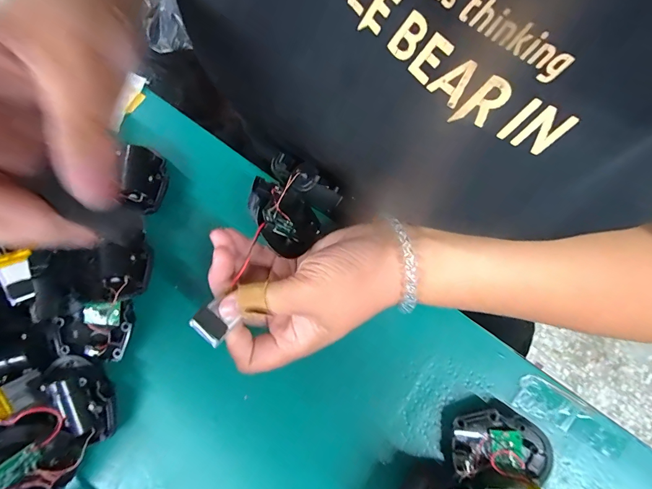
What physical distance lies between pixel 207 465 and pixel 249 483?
0.104 ft

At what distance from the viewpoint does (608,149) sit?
5.31 inches

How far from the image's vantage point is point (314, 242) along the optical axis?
24.4 cm

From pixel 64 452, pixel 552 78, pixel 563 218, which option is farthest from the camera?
pixel 64 452

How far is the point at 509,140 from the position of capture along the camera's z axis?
0.14 meters

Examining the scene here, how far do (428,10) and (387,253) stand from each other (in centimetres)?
11.7

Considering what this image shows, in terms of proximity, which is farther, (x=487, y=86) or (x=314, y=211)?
(x=314, y=211)

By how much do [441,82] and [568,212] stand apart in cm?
8.6

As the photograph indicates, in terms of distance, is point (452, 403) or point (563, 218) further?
point (452, 403)

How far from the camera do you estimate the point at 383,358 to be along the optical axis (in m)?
0.26

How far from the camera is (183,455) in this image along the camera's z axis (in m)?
0.24

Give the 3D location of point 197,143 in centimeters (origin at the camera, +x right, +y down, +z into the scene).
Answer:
(-9.8, -7.6, 27.0)

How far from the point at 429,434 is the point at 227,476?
141mm

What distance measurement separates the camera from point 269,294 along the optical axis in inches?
7.73

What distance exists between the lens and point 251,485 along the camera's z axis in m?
0.24

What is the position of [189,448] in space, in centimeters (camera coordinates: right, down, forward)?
(-9.5, 14.2, 24.7)

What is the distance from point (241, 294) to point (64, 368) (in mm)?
147

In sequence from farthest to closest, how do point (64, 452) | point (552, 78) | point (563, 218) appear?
point (64, 452) > point (563, 218) > point (552, 78)

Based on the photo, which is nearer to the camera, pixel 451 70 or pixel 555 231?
pixel 451 70

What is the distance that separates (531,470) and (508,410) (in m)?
0.03

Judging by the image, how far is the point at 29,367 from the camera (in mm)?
241

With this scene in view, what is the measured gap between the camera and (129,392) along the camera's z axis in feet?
0.83

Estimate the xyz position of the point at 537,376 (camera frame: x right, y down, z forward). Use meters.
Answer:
(0.144, 0.090, 0.241)
